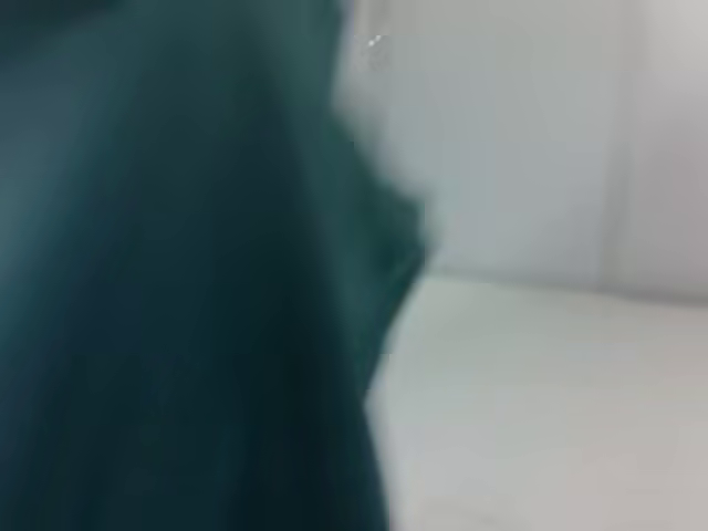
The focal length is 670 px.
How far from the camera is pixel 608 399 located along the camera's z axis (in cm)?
59.0

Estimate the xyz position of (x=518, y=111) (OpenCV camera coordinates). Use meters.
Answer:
(0.230, -0.230, 0.985)

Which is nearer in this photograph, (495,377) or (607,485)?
(607,485)

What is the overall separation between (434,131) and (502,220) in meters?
0.184

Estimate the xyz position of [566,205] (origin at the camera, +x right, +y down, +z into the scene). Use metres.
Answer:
(0.295, -0.090, 0.964)

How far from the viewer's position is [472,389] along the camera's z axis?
623 millimetres

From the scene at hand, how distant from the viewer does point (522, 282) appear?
102.5cm

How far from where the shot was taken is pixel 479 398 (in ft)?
1.984

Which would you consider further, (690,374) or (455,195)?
(455,195)

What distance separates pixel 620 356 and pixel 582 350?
0.129ft

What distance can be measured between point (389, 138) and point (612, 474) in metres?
0.762

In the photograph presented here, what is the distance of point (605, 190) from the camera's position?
36.55 inches

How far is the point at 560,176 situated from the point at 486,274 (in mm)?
192

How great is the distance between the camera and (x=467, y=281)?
42.17 inches

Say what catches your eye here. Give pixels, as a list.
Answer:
- shirt (167, 278)

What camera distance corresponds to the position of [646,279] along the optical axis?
0.915 m

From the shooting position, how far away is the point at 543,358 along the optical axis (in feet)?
2.300
